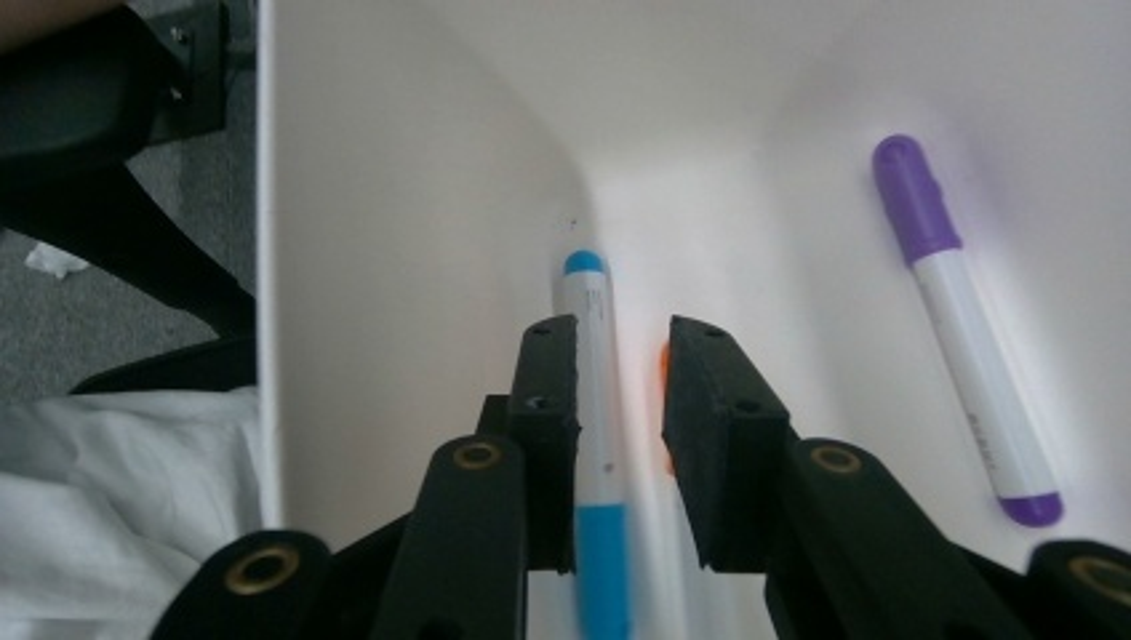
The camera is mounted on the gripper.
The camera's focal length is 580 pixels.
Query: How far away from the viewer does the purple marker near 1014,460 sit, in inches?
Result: Somewhere near 6.8 in.
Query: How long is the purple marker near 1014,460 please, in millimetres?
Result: My estimate is 131 mm.
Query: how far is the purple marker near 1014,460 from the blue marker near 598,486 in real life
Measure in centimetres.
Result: The distance is about 12.6 cm.
